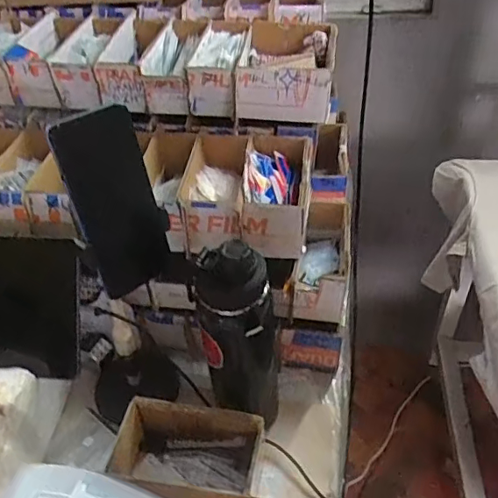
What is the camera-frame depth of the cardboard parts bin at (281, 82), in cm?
75.1
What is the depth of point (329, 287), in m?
0.649
